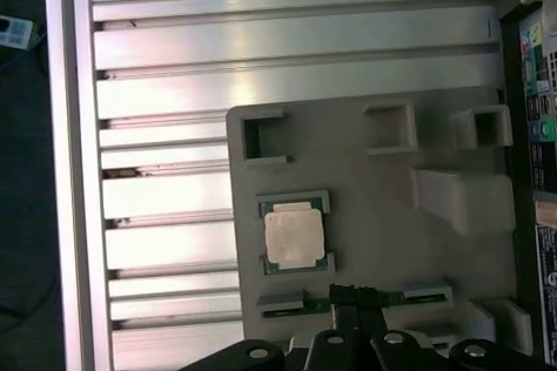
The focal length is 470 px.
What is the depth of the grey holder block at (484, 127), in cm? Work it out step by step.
Actual size ~ 4.3 cm
Edge pixels: (452, 131), (510, 124)
Size in pixels = sqrt((510 - 452)**2 + (131 - 124)**2) = 58 px
Distance from the camera = focal length * actual size / size in pixels = 470 * 4.3 / 58 = 34.8 cm
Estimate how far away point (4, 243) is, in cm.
116.1
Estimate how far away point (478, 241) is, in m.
0.364
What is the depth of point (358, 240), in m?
0.362
